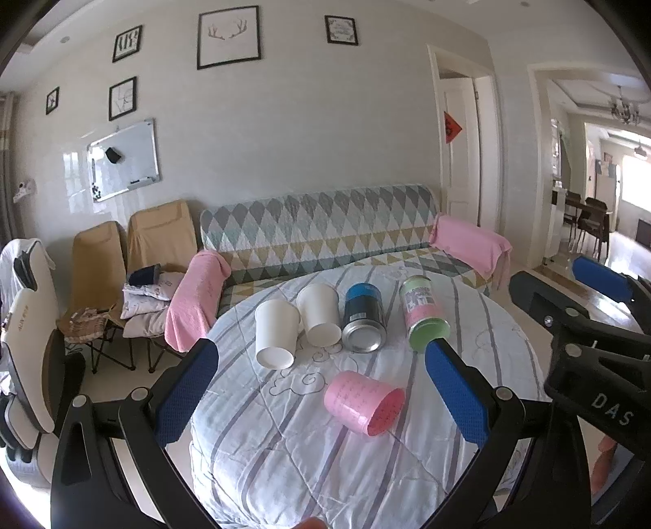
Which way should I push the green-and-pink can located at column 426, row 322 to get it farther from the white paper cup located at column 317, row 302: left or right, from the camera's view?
right
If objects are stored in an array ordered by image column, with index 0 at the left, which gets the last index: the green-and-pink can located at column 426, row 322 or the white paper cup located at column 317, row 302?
the green-and-pink can
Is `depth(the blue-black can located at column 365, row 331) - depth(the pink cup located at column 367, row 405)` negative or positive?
positive
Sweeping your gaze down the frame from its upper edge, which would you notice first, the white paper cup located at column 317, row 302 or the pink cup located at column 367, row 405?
the white paper cup
